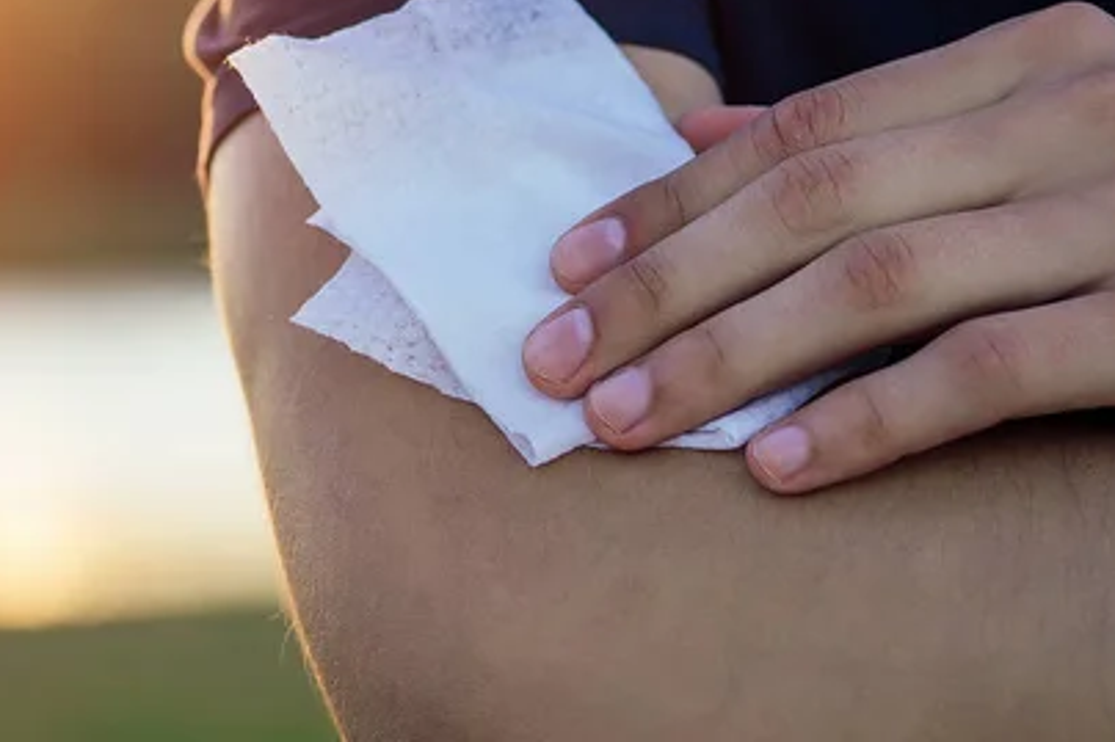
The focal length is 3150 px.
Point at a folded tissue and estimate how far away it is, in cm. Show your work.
Position in the image: (470, 186)
Endpoints: (382, 15), (591, 445)
Size in the image = sqrt((591 - 382)^2 + (445 - 15)^2) = 478 px
Physical size ≈ 7.3 cm
Distance = focal length * physical size / size in the image = 3150 * 7.3 / 478 = 48.1 cm
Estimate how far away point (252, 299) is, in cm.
49.1
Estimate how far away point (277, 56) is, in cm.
49.3
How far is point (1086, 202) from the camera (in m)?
0.445
